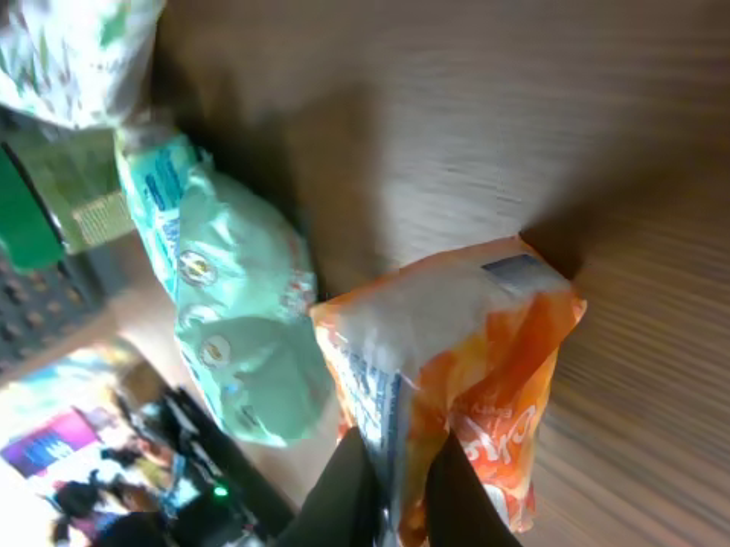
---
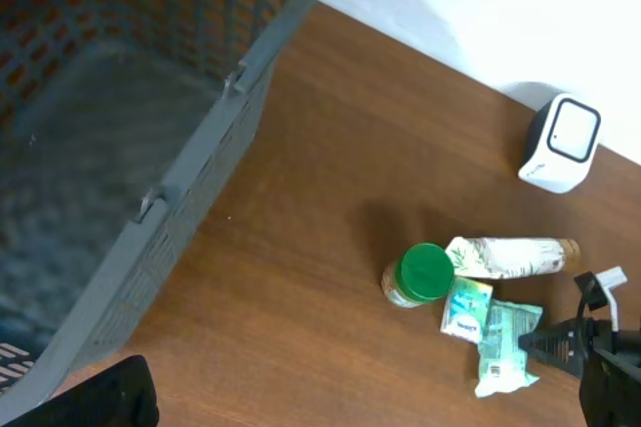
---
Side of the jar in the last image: right.
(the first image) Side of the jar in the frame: left.
